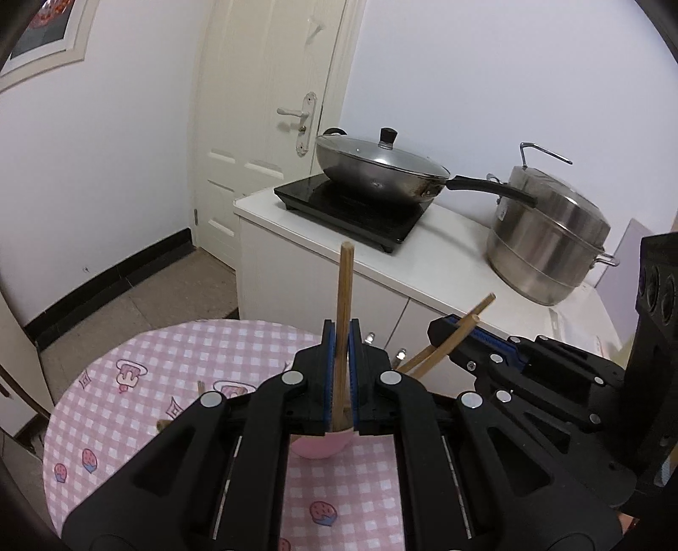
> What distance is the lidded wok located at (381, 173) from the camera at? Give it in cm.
Roughly 46.0 centimetres
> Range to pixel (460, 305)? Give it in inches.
Roughly 15.2 inches
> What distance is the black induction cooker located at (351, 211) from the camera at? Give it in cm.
Roughly 49.4 centimetres
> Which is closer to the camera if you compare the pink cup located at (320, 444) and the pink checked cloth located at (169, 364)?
The pink cup
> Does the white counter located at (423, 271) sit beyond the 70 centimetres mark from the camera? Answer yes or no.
No
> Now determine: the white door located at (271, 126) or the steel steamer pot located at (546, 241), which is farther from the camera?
The white door
